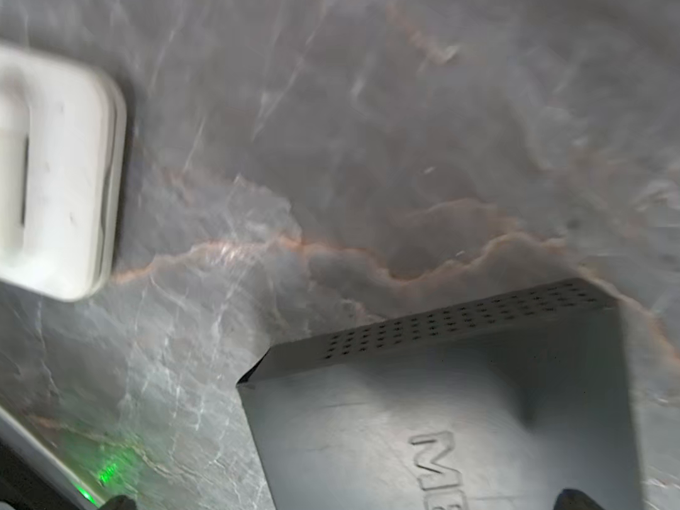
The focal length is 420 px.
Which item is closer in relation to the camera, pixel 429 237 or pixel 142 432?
pixel 429 237

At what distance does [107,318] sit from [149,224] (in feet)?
0.121

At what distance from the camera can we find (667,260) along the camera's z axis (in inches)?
4.93

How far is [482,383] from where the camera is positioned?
0.114 meters

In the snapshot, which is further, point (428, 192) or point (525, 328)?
point (428, 192)

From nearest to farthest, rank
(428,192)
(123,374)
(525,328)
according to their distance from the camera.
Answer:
(525,328) → (428,192) → (123,374)

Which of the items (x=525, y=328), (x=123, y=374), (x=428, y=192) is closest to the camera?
(x=525, y=328)

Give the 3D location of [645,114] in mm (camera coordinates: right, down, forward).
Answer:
(86, -37, 120)

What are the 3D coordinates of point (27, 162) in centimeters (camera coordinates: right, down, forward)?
(-9.1, -2.5, 12.6)

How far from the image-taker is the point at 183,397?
0.498 ft

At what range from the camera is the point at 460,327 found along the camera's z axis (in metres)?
0.119

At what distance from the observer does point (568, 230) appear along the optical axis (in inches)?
5.02

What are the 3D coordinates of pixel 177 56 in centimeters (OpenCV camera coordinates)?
(-5.0, -5.6, 13.4)

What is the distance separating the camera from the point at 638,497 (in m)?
0.115

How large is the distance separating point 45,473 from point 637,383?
0.712ft

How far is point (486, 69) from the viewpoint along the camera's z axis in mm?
124

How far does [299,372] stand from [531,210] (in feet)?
0.270

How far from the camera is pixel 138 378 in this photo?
15.3 centimetres

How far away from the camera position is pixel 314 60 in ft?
0.424

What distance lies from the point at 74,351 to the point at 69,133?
0.242 feet

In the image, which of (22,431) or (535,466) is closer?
(535,466)

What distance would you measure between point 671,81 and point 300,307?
12.3 cm

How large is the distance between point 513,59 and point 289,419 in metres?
0.116
